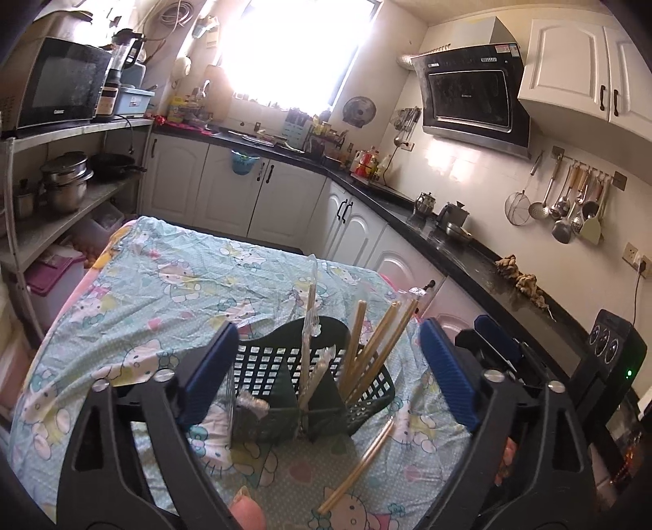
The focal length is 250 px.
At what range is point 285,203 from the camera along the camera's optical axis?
1702 millimetres

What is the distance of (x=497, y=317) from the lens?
0.494 metres

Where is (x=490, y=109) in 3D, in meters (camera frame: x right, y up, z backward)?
(0.871, 0.795, -0.929)

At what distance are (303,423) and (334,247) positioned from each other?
1220mm

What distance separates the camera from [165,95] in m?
1.282

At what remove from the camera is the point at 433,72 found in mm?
1174

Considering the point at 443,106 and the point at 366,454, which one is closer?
the point at 366,454

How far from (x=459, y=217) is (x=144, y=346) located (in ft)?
4.492

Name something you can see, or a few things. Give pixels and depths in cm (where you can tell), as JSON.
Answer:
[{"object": "black countertop", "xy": [469, 253]}, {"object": "dark green perforated utensil holder", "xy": [285, 367], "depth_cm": 25.0}, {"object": "table", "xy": [163, 285], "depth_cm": 40.0}]

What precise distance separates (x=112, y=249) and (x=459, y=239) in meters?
1.225

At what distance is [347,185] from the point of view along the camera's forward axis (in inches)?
53.37

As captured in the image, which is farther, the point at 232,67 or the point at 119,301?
the point at 232,67

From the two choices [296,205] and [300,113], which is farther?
[300,113]

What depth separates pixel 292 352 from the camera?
266mm

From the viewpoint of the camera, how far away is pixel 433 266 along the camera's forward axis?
747 millimetres

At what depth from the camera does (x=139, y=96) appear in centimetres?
86.7

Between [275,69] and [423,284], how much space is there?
210.4cm

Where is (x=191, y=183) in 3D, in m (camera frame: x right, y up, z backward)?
(-0.877, 0.504, -1.429)
